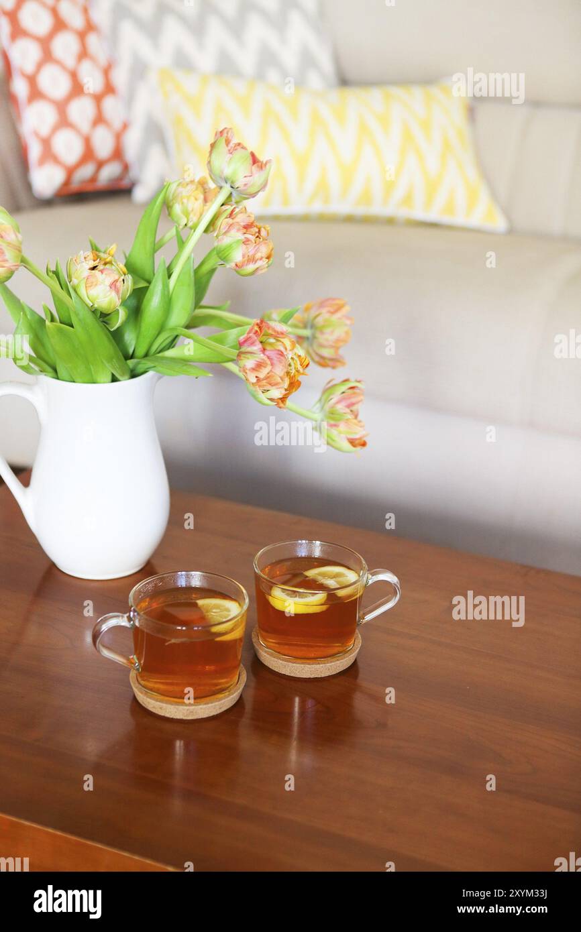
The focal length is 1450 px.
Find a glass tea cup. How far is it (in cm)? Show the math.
Position in the image: (182, 633)
Endpoints: (96, 648), (245, 623)
Size in the image = sqrt((245 - 96)^2 + (648 - 623)^2) = 151 px
True size ≈ 12.1 cm
Distance = focal length * true size / size in the image = 1450 * 12.1 / 151 = 116.2 cm
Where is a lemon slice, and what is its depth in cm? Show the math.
Position in the image: (296, 601)
Endpoints: (267, 597), (327, 606)
Size in the image = sqrt((327 - 267)^2 + (606 - 597)^2) = 61 px
True size ≈ 5.0 cm
Distance = focal length * true size / size in the image = 1450 * 5.0 / 61 = 118.9 cm
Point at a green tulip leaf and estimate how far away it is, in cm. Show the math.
Position in the image: (146, 239)
Endpoints: (139, 277), (168, 182)
Size in the image = sqrt((168 - 139)^2 + (277 - 182)^2) = 99 px
True size ≈ 9.2 cm
Distance = focal length * true size / size in the image = 1450 * 9.2 / 99 = 134.7 cm
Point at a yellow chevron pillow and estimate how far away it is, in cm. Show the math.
Position in the image: (339, 146)
Endpoints: (163, 107), (485, 183)
Size in the image = sqrt((485 - 163)^2 + (183 - 107)^2) = 331 px
True size ≈ 50.4 cm
Distance = focal length * true size / size in the image = 1450 * 50.4 / 331 = 220.8 cm
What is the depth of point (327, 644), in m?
1.225
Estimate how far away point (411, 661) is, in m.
1.265
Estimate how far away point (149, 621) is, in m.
1.140
